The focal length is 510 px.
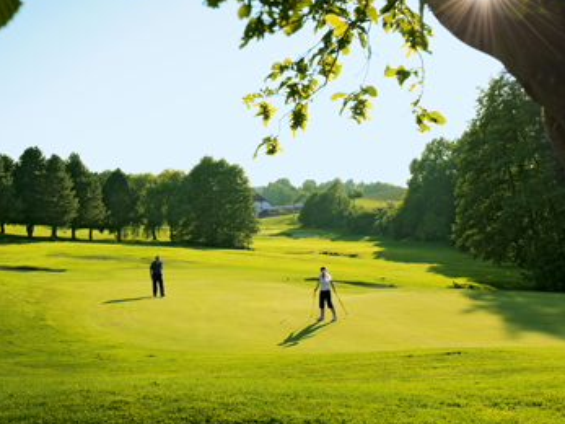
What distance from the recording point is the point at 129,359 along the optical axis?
35.6 ft

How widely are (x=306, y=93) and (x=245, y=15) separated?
172cm

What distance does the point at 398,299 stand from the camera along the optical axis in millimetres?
18893

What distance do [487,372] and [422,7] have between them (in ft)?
25.1

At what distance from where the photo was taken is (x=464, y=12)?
6.12 ft

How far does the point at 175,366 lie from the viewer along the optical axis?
10.2m

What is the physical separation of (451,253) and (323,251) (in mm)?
13511

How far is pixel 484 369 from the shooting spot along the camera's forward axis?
8647mm

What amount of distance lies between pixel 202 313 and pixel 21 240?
42.4 m

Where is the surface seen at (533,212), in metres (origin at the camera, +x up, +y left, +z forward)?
(0.02, -13.20, 26.57)

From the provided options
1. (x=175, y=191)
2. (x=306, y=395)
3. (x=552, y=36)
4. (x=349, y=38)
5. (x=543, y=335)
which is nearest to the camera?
(x=552, y=36)

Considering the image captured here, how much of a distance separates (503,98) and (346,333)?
847 inches

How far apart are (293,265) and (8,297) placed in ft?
67.3

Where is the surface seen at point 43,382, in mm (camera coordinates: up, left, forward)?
(-2600, 3706, 8221)

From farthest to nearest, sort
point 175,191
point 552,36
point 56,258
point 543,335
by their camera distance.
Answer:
point 175,191
point 56,258
point 543,335
point 552,36

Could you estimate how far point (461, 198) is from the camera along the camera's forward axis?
3192 cm

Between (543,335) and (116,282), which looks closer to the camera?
(543,335)

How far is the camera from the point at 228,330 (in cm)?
1410

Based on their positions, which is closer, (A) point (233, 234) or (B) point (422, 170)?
(A) point (233, 234)

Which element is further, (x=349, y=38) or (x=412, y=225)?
(x=412, y=225)

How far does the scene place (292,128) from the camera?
4516 mm

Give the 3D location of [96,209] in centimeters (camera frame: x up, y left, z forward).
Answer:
(47, 2171, 5980)

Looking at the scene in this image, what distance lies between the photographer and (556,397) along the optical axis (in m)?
6.33
